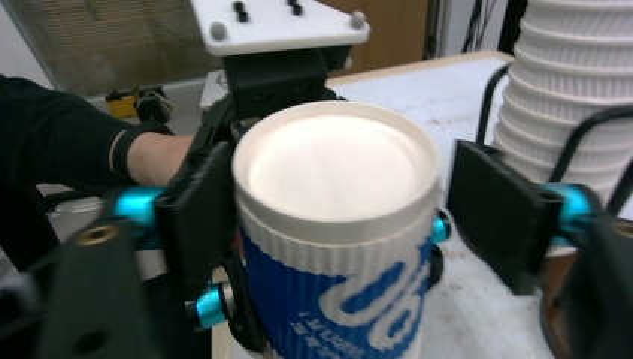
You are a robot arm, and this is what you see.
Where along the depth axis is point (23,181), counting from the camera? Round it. ~11 in.
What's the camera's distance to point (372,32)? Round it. ~72 in.
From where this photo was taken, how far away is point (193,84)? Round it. ~97 in.
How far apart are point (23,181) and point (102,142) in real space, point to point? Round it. ~4 in.
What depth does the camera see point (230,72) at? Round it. ~6 in.
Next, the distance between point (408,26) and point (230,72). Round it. ~78 in.
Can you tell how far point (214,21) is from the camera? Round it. ~5 in.
